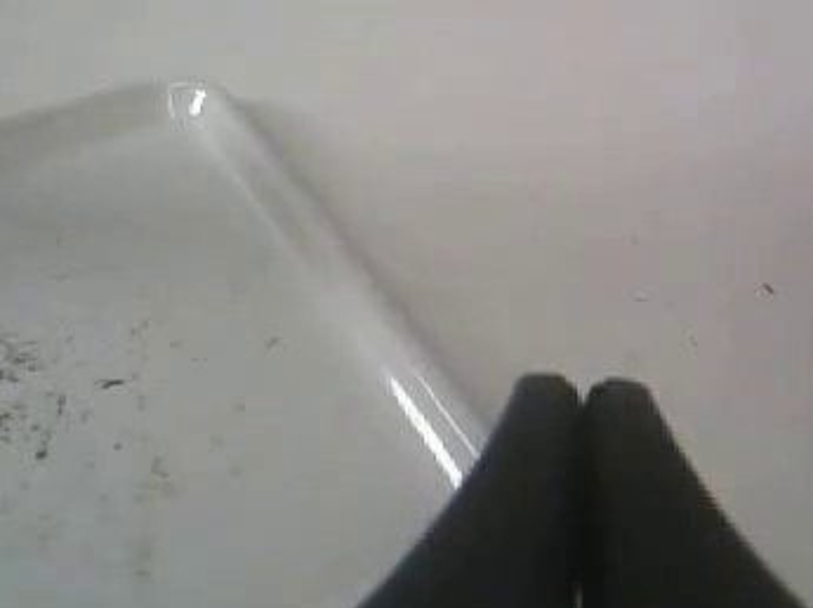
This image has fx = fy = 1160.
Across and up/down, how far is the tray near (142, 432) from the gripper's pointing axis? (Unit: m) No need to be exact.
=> Left by 0.12 metres / down by 0.11 metres.
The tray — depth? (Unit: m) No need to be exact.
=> 0.32 metres.
